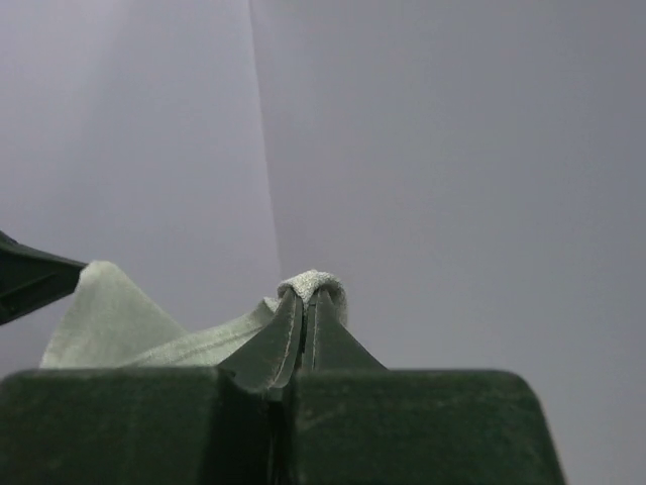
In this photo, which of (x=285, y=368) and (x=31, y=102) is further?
(x=31, y=102)

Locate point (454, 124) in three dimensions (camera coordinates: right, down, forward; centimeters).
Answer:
(17.4, -16.1, 53.2)

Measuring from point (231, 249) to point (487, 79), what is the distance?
63.2cm

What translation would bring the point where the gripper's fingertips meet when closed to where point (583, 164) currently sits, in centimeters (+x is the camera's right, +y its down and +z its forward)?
(28.3, -10.6, 27.2)

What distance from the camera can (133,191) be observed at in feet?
2.471

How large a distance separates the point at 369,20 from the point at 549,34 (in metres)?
0.265

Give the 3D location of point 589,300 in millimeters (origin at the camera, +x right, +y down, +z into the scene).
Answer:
(310, 66, 460)

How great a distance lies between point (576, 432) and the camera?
1.714 feet

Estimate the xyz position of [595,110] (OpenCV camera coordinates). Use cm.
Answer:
(27.8, -13.8, 40.4)

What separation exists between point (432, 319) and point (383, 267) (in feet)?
0.410

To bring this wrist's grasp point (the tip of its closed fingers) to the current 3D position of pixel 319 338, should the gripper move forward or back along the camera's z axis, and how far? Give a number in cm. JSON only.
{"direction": "back", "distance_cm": 5.5}

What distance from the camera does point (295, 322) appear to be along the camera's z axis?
0.349ft

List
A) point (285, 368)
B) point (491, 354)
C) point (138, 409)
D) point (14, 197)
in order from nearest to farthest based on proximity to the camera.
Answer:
point (138, 409)
point (285, 368)
point (491, 354)
point (14, 197)

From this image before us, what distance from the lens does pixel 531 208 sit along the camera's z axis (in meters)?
0.480

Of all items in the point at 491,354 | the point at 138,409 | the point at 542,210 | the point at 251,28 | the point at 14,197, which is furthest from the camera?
the point at 251,28

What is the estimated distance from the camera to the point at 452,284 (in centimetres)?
60.6

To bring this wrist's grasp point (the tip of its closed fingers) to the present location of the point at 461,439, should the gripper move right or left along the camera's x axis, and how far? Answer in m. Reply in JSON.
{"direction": "right", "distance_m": 0.017}

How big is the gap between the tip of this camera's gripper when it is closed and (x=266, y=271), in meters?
0.849

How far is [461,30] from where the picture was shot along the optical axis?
1.593 ft

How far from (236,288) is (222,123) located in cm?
37.4

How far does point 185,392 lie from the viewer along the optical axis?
33mm

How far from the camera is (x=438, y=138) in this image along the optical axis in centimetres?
55.7

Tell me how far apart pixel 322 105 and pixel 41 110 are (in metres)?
0.477

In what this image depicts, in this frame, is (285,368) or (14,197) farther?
(14,197)

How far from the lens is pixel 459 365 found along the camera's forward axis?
2.107 feet

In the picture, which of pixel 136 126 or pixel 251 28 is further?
pixel 251 28

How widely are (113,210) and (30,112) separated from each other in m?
0.201
